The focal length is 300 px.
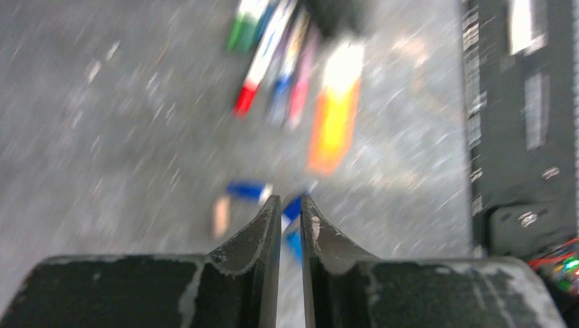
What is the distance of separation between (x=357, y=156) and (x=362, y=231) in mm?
76

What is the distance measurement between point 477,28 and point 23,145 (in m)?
0.44

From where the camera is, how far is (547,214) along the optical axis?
30.2 cm

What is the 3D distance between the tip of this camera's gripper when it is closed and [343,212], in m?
0.16

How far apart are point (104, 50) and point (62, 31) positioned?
0.04 metres

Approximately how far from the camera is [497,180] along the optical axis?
30.1 centimetres

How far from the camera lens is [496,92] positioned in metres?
0.29

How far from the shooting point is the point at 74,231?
0.28 meters

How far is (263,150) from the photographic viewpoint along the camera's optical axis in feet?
0.93

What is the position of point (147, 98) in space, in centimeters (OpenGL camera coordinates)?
(-13.5, 6.1, -27.1)

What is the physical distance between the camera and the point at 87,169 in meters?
0.27

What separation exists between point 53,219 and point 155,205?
9.5cm

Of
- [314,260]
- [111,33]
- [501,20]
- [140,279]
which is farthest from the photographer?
[501,20]

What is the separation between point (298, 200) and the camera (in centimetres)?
28.4

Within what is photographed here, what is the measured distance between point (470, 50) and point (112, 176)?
1.203 ft

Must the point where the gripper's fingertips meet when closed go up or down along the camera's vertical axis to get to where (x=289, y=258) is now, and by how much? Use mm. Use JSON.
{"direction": "down", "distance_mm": 75}

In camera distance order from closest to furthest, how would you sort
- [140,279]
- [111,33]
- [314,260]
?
[140,279], [314,260], [111,33]

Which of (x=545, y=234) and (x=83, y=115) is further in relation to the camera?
(x=545, y=234)

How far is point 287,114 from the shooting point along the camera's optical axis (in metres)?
0.28

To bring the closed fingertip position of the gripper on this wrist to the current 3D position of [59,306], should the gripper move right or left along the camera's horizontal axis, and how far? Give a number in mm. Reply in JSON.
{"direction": "left", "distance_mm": 23}

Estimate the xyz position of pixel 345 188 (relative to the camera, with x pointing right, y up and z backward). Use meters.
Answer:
(0.050, -0.024, -0.292)

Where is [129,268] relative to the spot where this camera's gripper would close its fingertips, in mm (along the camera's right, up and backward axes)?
(-17, 7, 115)

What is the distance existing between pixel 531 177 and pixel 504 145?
0.147 ft

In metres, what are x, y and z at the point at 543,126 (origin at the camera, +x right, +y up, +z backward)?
(0.254, 0.039, -0.297)

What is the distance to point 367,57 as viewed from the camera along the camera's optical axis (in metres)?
0.28

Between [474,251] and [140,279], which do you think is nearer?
[140,279]

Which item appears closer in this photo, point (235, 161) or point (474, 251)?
point (235, 161)
